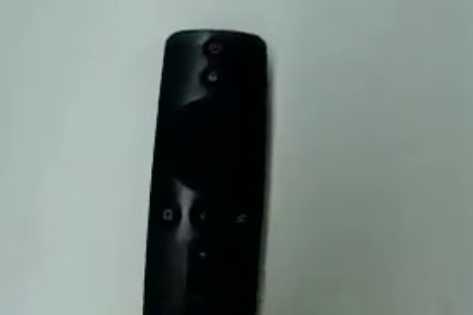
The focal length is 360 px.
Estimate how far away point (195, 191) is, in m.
0.109
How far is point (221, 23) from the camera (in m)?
0.139
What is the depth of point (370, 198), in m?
0.128
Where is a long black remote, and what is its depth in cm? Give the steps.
Position in the image: (205, 234)
Opposite edges: (148, 235), (262, 245)
Size in the image = √((262 − 148)² + (245 − 235)²) = 114 px
Actual size ≈ 3.5 cm
Depth = focal length × actual size ÷ size in the image = 360 × 3.5 ÷ 114 = 11.1 cm
